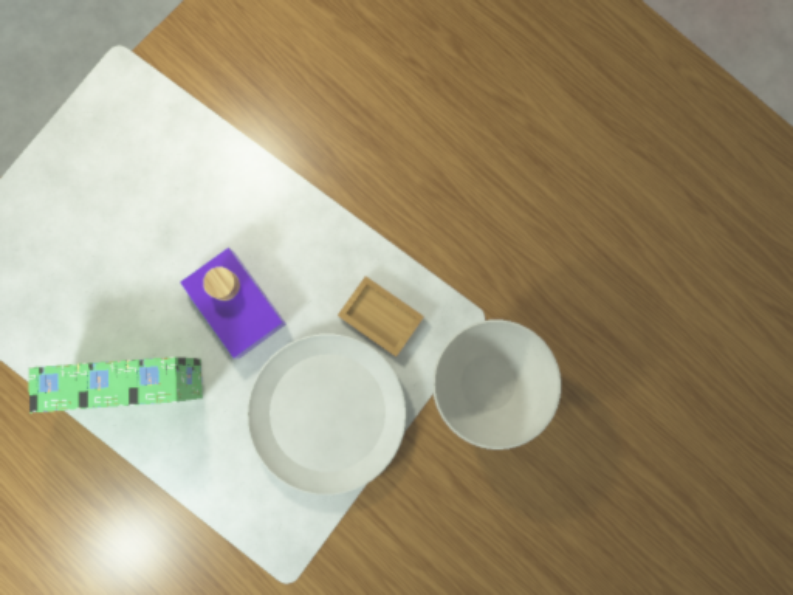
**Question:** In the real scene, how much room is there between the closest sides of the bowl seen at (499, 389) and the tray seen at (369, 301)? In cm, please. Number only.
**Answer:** 6

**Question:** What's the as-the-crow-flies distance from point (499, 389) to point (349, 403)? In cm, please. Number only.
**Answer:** 20

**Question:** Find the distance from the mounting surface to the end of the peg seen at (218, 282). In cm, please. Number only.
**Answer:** 3

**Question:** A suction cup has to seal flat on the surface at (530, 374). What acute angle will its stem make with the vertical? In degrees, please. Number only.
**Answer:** 56

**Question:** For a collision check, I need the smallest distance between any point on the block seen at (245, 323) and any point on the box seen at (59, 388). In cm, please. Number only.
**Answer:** 4

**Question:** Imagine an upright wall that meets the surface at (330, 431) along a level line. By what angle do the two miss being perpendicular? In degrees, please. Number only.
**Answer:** 0

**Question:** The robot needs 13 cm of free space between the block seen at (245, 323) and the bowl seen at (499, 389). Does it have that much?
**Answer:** Yep.

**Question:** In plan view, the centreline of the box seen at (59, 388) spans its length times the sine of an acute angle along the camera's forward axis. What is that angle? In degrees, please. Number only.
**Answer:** 4

